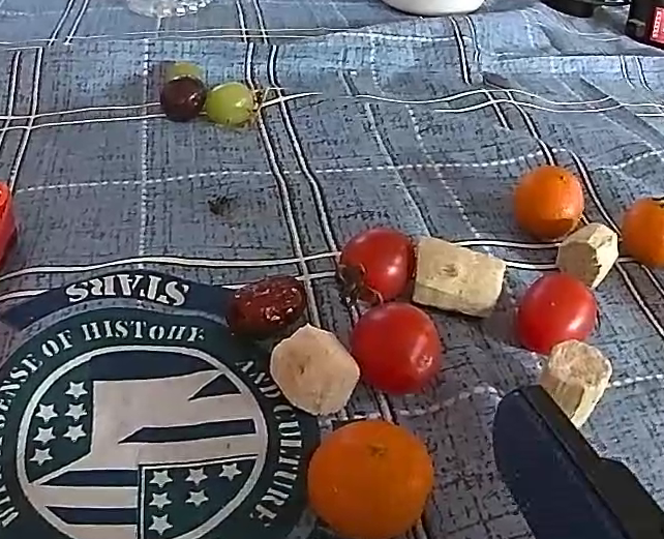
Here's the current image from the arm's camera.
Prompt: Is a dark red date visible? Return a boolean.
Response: True

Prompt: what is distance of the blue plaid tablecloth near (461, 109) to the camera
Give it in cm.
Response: 39.2 cm

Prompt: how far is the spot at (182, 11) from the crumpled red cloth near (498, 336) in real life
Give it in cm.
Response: Crumpled red cloth not found

